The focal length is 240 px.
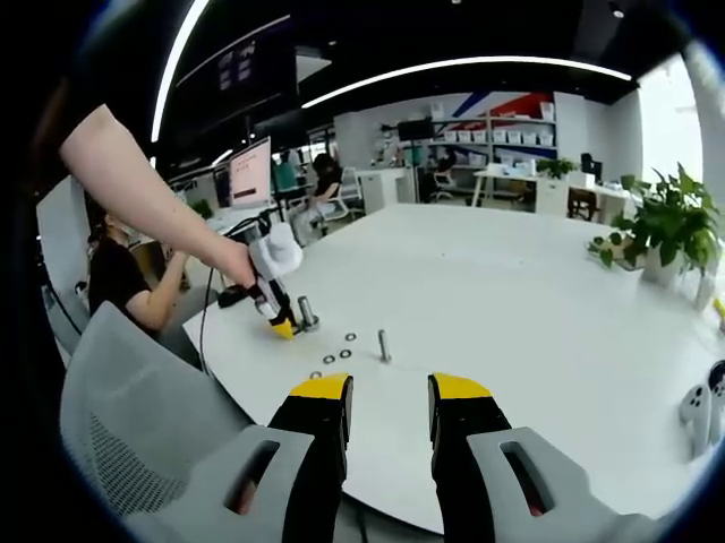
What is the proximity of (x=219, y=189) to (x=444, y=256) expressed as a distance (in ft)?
18.88

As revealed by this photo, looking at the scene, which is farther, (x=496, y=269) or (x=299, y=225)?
(x=299, y=225)

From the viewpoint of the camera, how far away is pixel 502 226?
2.705 feet

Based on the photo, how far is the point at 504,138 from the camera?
393.2 cm

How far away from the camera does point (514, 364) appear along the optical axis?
29.4 cm

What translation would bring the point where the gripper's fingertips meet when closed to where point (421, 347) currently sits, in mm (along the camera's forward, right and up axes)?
(233, 52, -69)

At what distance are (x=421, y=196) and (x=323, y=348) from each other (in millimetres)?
4273

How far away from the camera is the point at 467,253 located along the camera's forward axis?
2.127ft

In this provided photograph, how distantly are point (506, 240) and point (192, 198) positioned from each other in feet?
19.48

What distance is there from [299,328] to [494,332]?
35.6 centimetres

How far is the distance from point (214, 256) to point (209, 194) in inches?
225.66

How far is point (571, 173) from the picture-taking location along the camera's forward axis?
2088mm

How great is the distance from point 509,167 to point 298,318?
317.9cm

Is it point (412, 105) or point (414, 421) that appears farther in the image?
point (412, 105)

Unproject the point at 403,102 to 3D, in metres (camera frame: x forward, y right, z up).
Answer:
(4.659, 0.514, 3.982)

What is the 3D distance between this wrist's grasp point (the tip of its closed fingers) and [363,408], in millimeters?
194

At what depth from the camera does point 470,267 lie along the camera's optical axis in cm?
57.5

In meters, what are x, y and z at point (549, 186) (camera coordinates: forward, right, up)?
(2.138, 1.935, 0.965)

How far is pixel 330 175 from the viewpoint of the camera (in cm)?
228.4

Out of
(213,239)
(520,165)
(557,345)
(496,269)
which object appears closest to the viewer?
(213,239)

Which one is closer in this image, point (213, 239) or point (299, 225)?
point (213, 239)

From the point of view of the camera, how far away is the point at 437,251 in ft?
2.23

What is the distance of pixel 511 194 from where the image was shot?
13.357ft

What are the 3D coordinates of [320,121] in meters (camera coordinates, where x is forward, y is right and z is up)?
(5.579, -1.732, 4.131)

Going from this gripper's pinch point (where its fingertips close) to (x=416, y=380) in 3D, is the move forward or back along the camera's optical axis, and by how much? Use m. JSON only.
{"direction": "forward", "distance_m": 0.176}

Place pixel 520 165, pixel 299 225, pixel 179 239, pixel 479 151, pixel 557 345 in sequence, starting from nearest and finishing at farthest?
pixel 179 239 < pixel 557 345 < pixel 299 225 < pixel 520 165 < pixel 479 151

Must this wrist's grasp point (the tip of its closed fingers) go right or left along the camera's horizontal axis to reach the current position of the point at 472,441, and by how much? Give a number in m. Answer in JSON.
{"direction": "right", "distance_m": 0.016}
